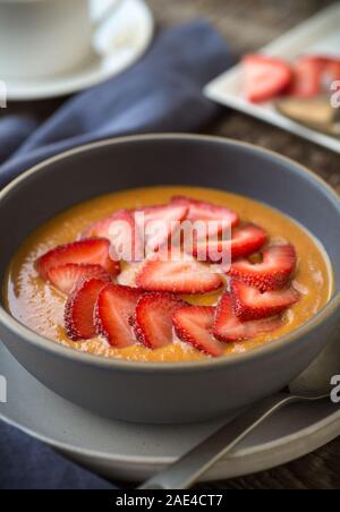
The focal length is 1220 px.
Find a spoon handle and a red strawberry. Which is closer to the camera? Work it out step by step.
Spoon handle: at (217, 445), depth ≈ 46.8 cm
Red strawberry: at (177, 276), depth ≈ 53.3 cm
Depths: 46.8 < 53.3
Answer: spoon handle
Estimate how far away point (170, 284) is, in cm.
52.9
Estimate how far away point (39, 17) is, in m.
0.709
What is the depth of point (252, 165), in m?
0.586
